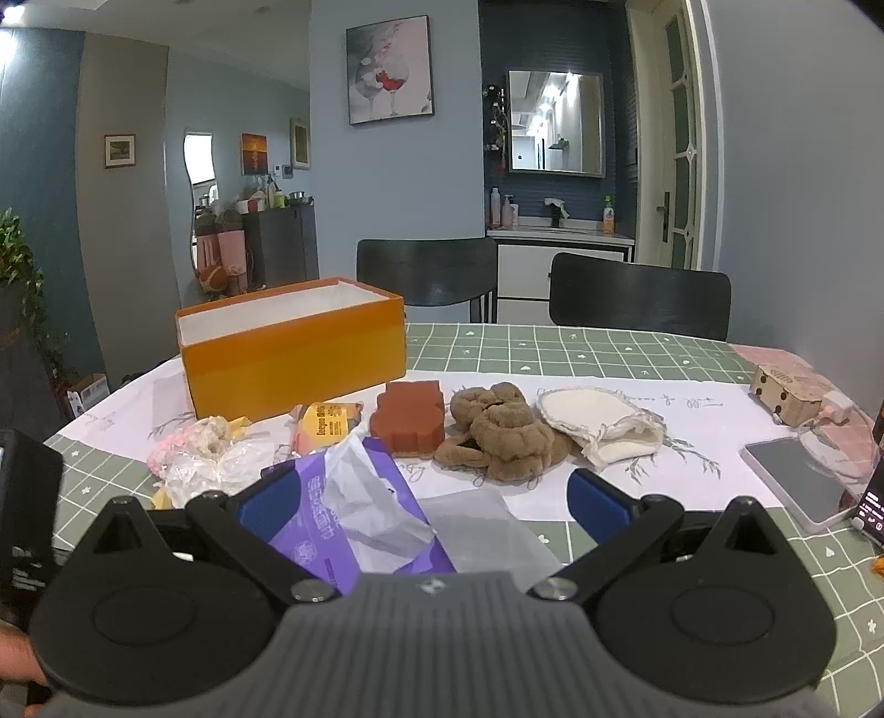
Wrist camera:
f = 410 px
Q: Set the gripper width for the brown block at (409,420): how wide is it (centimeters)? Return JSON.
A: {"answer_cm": 7.6}
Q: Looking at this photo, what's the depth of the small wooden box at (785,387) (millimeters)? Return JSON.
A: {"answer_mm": 417}
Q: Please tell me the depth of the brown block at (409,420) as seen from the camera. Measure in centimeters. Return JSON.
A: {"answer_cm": 41.3}
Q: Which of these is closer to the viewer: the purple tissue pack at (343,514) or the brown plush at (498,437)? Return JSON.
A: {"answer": "purple tissue pack"}
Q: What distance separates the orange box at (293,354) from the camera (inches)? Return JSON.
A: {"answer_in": 18.8}
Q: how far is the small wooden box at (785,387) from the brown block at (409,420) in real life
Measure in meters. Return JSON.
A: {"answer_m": 0.506}
